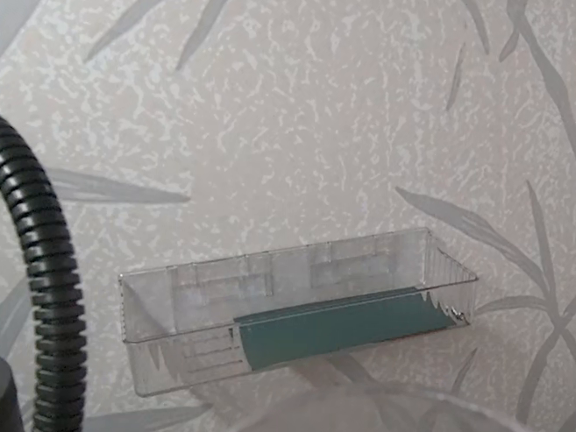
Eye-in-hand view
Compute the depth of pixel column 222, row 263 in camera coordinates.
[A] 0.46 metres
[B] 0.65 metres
[B] 0.65 metres
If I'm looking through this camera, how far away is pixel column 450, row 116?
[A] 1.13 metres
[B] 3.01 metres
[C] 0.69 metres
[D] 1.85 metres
[C] 0.69 metres
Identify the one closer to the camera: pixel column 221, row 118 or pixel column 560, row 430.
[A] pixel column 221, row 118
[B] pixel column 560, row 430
[A] pixel column 221, row 118
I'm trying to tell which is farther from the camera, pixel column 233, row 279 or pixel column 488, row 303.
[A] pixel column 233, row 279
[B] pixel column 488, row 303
[B] pixel column 488, row 303
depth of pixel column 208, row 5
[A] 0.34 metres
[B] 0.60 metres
[B] 0.60 metres
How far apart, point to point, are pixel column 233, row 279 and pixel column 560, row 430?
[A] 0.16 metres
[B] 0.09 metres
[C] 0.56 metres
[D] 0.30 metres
[C] 0.56 metres
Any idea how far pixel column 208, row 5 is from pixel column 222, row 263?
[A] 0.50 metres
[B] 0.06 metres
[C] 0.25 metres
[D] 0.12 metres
[C] 0.25 metres
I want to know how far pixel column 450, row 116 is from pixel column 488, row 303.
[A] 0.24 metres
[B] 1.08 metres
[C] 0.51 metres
[A] 0.24 metres
